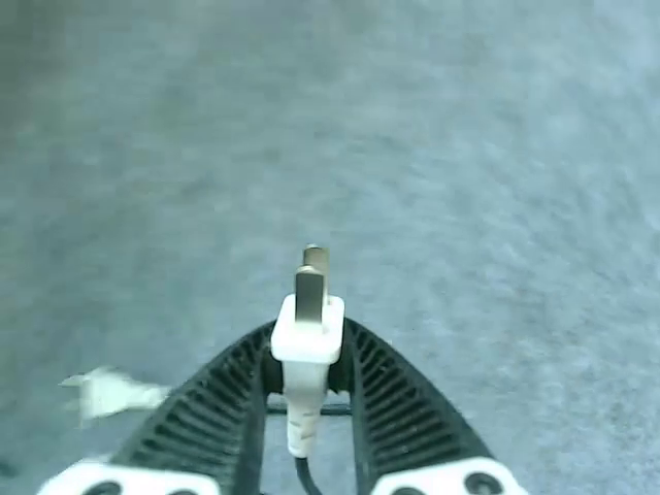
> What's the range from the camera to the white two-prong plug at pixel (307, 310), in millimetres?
113 mm
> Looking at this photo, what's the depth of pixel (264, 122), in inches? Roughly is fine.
9 in
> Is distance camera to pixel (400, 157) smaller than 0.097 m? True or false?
false
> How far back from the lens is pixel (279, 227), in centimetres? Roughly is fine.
23 cm
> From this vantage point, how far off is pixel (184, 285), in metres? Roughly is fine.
0.23 m
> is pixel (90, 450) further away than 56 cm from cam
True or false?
false
